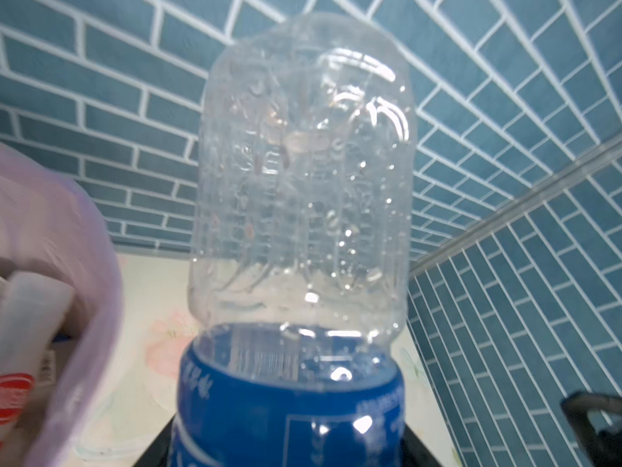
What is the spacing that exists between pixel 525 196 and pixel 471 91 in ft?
1.423

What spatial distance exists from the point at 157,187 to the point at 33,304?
0.235 metres

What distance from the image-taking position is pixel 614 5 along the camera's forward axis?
15.72 inches

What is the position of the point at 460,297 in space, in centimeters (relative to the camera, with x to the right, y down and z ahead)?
(42.9, 18.0, 84.1)

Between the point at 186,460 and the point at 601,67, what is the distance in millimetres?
674

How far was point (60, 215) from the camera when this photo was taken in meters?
0.202

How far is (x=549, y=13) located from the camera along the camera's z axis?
1.252 feet

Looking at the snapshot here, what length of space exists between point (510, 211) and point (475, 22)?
0.548 meters

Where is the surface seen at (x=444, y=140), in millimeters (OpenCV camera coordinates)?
(225, -145, 515)

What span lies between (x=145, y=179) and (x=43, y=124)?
12.5cm

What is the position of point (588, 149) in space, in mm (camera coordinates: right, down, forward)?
(571, -160, 657)

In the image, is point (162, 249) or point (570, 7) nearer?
point (570, 7)

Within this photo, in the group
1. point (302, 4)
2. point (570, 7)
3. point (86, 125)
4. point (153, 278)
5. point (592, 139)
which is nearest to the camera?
point (302, 4)

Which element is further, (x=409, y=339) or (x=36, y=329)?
(x=409, y=339)

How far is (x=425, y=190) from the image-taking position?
62.3cm

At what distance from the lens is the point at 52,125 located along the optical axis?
308 mm

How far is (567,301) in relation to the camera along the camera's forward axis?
66.7cm

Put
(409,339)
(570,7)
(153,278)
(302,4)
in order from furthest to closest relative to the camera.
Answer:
(409,339) → (153,278) → (570,7) → (302,4)

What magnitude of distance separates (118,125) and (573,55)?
616 mm

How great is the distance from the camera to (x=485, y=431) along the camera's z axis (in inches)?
28.79

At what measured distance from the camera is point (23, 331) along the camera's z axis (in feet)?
0.706

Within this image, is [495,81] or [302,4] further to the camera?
[495,81]

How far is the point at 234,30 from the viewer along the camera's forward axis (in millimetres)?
295
